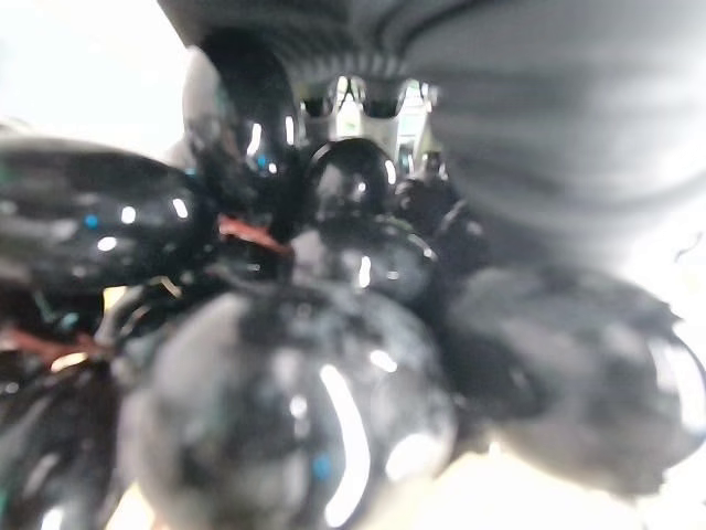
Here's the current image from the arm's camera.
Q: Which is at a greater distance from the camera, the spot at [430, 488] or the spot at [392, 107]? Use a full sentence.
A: Between the spot at [430, 488] and the spot at [392, 107], the greater distance from the camera belongs to the spot at [392, 107].
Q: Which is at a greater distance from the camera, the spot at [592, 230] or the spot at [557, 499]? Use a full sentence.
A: Between the spot at [592, 230] and the spot at [557, 499], the greater distance from the camera belongs to the spot at [557, 499].
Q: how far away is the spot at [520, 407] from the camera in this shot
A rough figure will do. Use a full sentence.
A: Measured from the camera, the spot at [520, 407] is 0.07 meters away.
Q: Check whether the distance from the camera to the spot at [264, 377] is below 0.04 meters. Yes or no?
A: no
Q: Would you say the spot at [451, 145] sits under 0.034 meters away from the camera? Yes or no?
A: no
